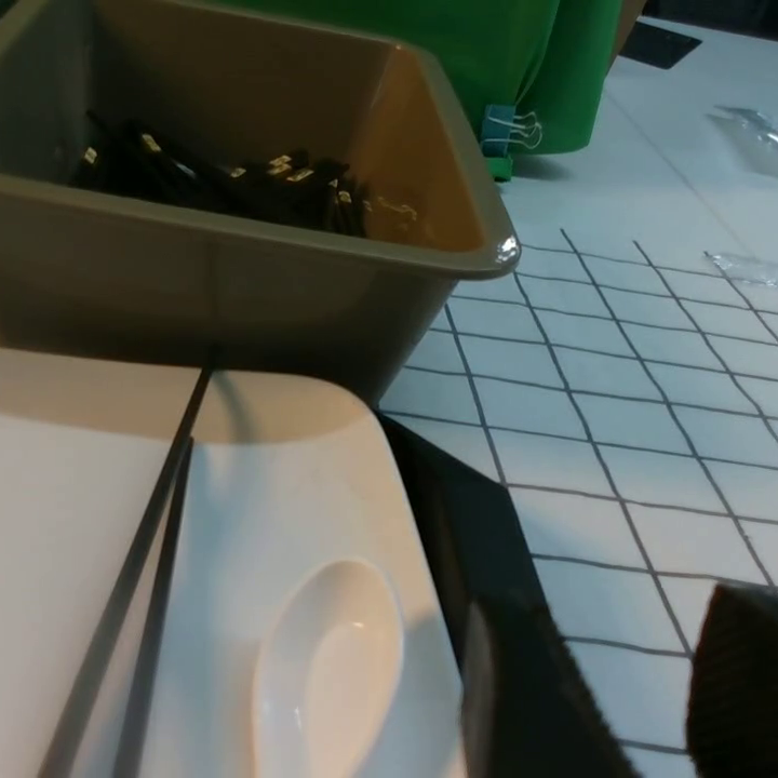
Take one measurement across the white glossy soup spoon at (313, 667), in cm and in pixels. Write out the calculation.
True span ≈ 4.2 cm
Edge pixels: (256, 667), (401, 667)
Span in the image = 401 - 256 = 145 px
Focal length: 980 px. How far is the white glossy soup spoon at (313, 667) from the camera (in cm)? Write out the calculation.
Depth = focal length · true span / span in the image = 980 · 4.2 / 145 = 28.4 cm
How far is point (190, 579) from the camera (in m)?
0.313
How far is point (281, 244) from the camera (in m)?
0.336
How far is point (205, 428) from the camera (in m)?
0.371
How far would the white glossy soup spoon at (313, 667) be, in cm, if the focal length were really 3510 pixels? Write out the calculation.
Depth = focal length · true span / span in the image = 3510 · 4.2 / 145 = 101.7 cm
